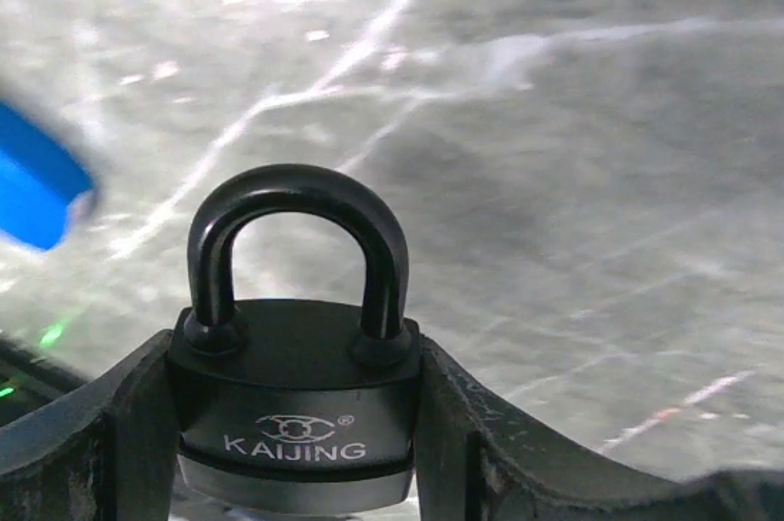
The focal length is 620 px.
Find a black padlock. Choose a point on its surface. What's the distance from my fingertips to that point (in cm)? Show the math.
Where the fingertips would meet: at (302, 345), depth ≈ 14.9 cm
Black padlock: at (292, 369), depth ≈ 12.2 cm
Forward = object depth - fingertip depth = 12.2 - 14.9 = -2.7 cm
Right of the fingertips ≈ -0.1 cm
Down from the fingertips ≈ 0.2 cm
Total distance = √(forward² + right² + down²) = √((-2.7)² + (-0.1)² + 0.2²) = 2.7 cm
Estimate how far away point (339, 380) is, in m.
0.12
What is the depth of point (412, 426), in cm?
13.2
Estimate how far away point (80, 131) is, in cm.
20.5
